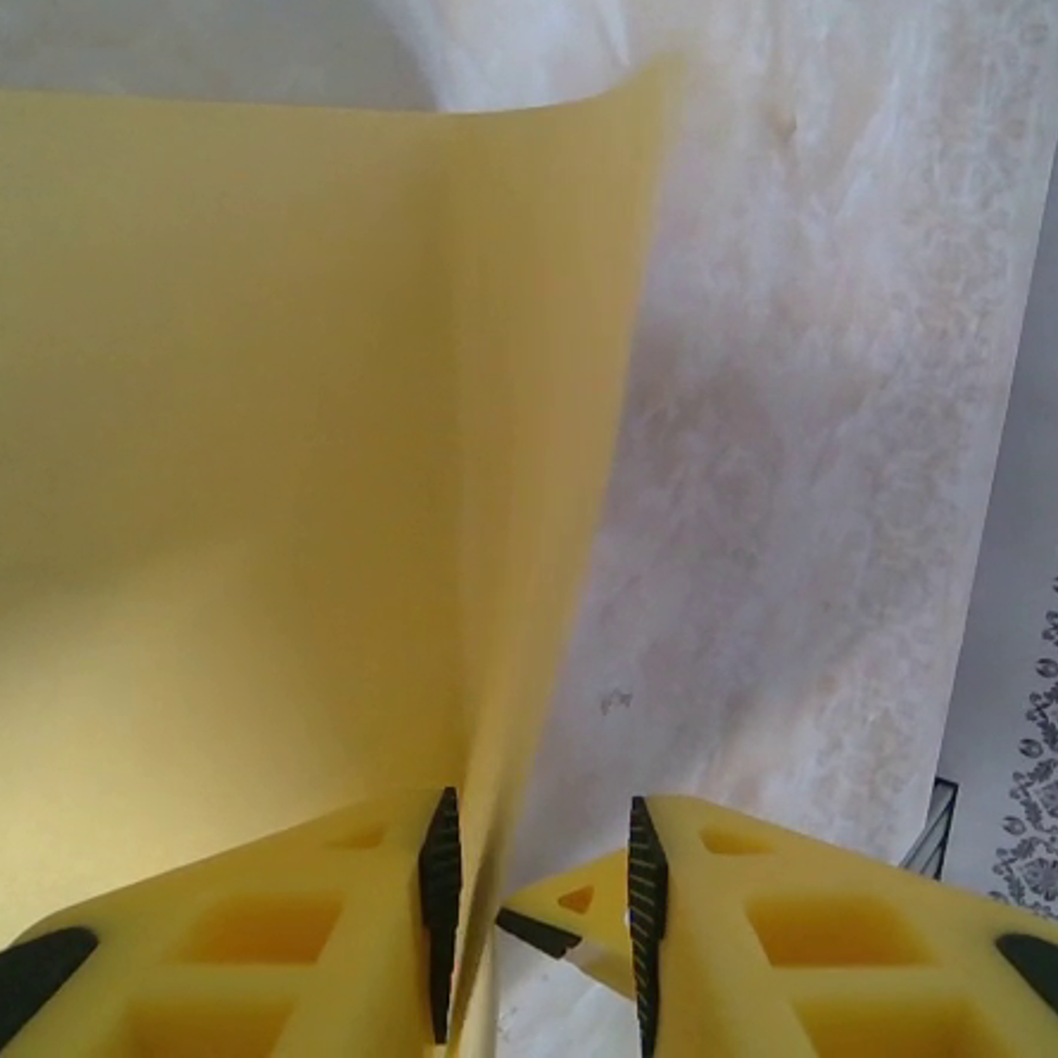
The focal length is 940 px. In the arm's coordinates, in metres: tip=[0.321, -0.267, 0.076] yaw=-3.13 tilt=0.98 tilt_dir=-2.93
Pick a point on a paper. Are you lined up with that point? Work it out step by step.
Paper: at (150, 512)
Where the gripper would land if it went straight down: (186, 676)
Gap right in the picture: about -0.003 m
Gap up in the picture: about 0.024 m
Picture right, in the arm's axes = (cos(yaw), sin(yaw)) = (cos(-3.13), sin(-3.13)) = (-1.000, -0.012)
Picture up, in the arm's axes = (-sin(yaw), cos(yaw)) = (0.012, -1.000)
Move = gap right * picture right + gap up * picture up = -0.003 * (-1.000, -0.012) + 0.024 * (0.012, -1.000) = (0.003, -0.024) m
Target = tip + move = (0.321, -0.267) + (0.003, -0.024) = (0.324, -0.291) m
Distance to move = sqrt(0.003^2 + (-0.024)^2) = 0.024 m
Lined up (within 0.02 m)? 0.024 >= 0.02, so no
